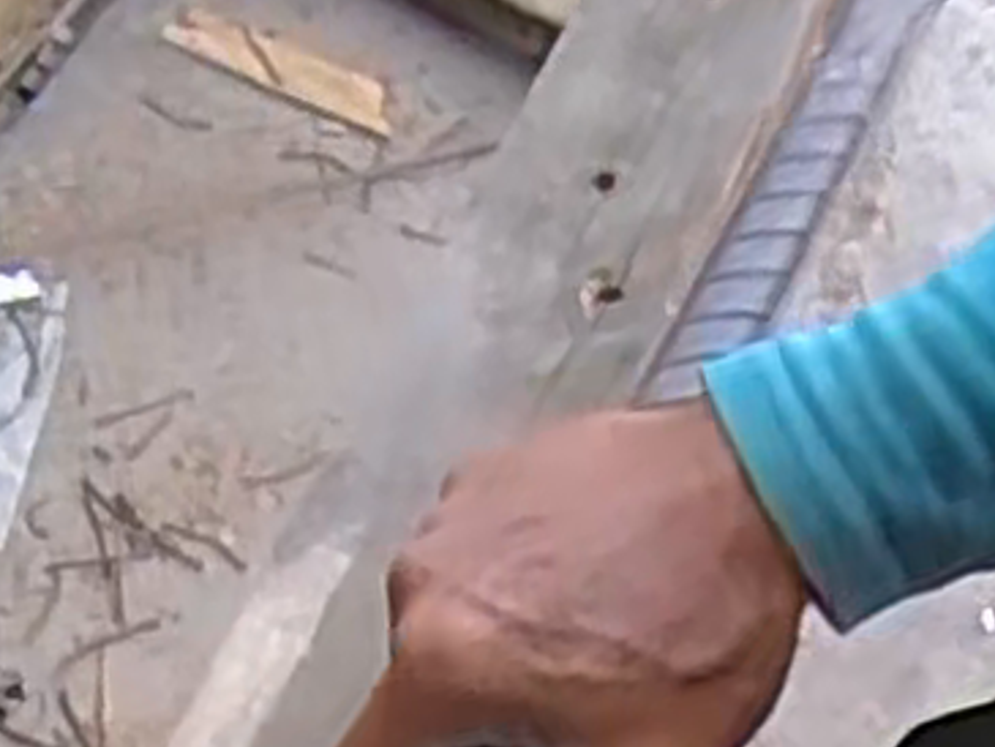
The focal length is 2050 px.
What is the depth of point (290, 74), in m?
1.857
